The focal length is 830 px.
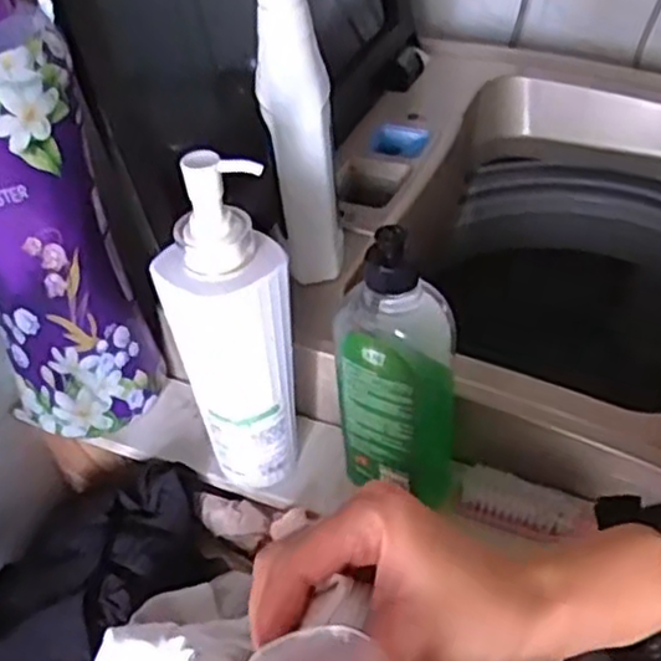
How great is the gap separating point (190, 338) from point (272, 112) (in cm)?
17.2

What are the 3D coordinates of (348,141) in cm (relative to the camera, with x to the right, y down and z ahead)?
(2.0, -21.3, 96.3)

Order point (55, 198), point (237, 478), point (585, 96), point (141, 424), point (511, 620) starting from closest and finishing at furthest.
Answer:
point (511, 620)
point (55, 198)
point (237, 478)
point (141, 424)
point (585, 96)

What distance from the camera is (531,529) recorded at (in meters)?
0.55

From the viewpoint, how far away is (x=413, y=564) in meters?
0.29

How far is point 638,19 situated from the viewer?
1049mm

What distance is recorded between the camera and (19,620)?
58.2cm

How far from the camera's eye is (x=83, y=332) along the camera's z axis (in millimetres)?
594

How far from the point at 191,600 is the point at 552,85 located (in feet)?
2.25

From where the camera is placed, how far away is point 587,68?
0.94m

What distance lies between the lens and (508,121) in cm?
96.2

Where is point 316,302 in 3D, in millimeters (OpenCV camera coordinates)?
(-12, -22, 692)

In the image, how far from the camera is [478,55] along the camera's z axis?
0.98m

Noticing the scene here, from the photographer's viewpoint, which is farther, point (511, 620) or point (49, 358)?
point (49, 358)

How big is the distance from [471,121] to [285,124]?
425 millimetres

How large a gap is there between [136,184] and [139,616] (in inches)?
11.86

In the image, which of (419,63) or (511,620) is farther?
(419,63)

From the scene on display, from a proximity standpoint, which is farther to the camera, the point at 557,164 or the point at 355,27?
the point at 355,27

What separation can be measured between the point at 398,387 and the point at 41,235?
9.83 inches

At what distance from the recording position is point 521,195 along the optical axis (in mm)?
992

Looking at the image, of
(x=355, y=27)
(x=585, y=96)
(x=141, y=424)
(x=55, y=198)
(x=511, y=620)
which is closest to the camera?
(x=511, y=620)

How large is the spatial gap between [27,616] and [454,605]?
40.5 centimetres

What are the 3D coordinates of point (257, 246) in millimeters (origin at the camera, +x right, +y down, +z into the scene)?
(-43, -49, 499)
